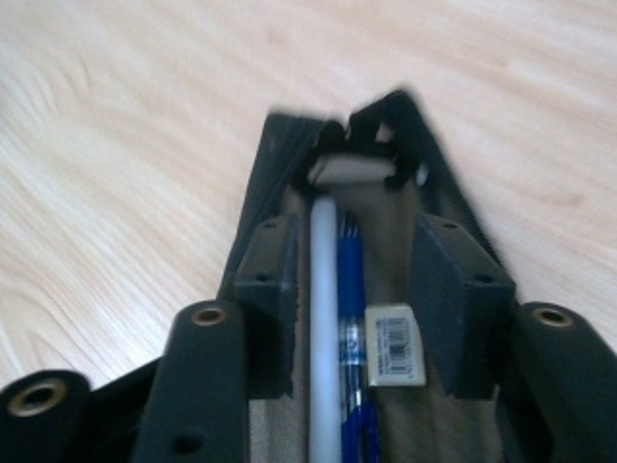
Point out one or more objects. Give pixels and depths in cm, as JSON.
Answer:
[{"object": "white pen", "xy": [322, 319], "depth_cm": 18.5}, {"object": "barcode label", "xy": [396, 346], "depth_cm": 17.9}, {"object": "blue pen", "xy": [349, 319], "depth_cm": 18.7}]

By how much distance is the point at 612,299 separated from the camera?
177 mm

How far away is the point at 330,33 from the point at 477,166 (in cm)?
13.6

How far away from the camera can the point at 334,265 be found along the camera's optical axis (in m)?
0.20

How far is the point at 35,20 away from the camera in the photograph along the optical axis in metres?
0.34

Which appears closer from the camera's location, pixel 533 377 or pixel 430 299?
pixel 533 377

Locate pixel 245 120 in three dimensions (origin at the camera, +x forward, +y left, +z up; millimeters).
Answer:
(254, 38, 67)

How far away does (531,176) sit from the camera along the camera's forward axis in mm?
208

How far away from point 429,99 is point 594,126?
0.09m

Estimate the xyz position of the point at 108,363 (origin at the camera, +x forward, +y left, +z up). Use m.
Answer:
(0.201, 0.095, -0.063)

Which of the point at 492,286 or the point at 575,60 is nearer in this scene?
the point at 492,286

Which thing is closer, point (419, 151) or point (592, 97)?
point (419, 151)

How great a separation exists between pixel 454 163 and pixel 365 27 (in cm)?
11.8

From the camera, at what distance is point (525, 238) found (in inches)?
7.69

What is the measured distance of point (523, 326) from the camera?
68 mm

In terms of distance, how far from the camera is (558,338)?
6.4cm

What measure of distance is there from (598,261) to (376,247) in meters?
0.10

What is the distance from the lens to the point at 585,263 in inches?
7.31
